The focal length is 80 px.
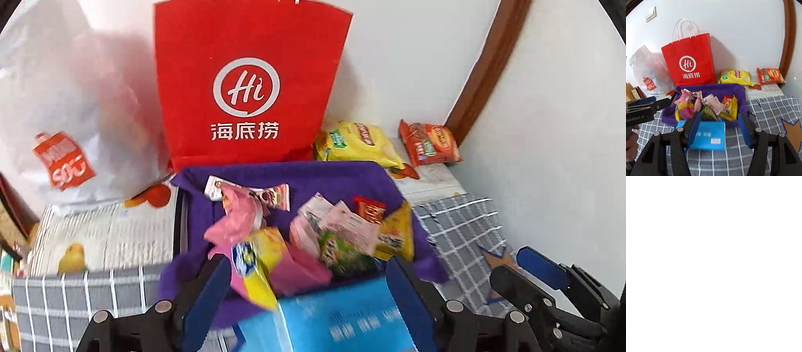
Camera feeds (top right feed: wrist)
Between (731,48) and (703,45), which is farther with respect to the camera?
(731,48)

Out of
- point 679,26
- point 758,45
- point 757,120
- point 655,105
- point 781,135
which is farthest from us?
point 758,45

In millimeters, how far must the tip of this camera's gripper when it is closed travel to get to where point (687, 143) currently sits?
78

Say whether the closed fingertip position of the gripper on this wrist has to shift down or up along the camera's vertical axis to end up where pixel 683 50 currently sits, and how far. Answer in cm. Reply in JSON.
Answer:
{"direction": "up", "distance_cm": 20.4}

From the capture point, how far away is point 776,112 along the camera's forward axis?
0.870 feet

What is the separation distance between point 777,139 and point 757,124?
8.96 inches

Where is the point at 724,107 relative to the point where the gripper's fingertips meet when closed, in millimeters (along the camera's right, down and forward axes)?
(27, 28, 165)

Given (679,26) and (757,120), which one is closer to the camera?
(757,120)

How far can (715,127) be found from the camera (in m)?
0.216

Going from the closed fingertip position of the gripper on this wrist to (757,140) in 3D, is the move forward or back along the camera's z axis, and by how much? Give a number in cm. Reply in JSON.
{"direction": "back", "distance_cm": 6.8}

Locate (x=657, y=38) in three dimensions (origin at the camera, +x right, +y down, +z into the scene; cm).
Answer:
(-33.6, -29.6, 34.0)

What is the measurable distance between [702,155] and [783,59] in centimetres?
66.6

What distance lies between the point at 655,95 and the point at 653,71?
0.182m

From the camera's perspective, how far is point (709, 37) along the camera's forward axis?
31.8 cm

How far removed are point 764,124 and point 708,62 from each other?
0.340m

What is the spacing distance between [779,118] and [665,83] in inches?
23.19

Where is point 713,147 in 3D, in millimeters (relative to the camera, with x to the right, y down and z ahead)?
(-3, 150, 174)

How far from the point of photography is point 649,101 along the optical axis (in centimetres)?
17.3

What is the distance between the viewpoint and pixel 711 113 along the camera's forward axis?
0.878 feet

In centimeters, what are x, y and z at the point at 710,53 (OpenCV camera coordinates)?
(-1.7, -14.7, 33.6)

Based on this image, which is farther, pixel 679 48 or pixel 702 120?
pixel 679 48

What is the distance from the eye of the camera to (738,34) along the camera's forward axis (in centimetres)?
35.4

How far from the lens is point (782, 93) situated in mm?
349

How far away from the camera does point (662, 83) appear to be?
40.6 centimetres

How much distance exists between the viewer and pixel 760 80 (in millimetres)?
426

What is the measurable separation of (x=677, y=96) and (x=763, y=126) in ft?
1.362

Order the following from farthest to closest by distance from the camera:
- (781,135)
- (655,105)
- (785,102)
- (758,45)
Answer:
1. (758,45)
2. (785,102)
3. (655,105)
4. (781,135)
